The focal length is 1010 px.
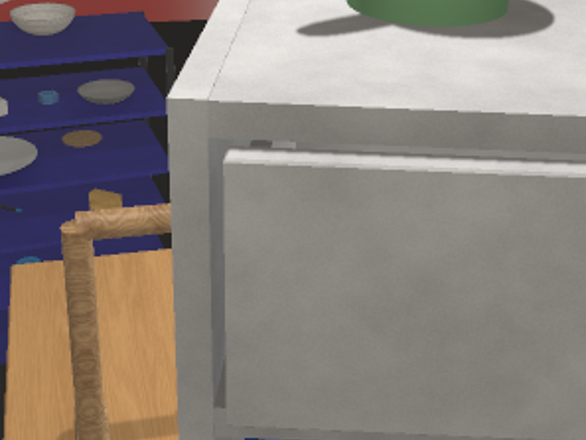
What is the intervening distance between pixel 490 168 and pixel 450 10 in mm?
108

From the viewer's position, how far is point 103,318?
111.2cm

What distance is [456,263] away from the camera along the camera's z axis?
1.084 ft

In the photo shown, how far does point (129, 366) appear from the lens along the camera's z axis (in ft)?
3.403

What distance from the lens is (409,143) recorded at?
32.5 centimetres

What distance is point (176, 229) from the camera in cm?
34.5

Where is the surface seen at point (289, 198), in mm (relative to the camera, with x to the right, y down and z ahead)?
(-1, -7, 324)

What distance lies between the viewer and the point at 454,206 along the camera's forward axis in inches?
12.63

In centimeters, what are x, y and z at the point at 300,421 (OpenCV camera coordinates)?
(0.3, 7.1, 36.4)

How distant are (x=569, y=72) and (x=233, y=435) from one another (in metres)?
0.181

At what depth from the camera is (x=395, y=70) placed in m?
0.353

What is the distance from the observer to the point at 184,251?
1.145 ft

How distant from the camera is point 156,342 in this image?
3.522 ft

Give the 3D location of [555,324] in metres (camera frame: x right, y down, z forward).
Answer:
(0.088, 0.035, 0.338)
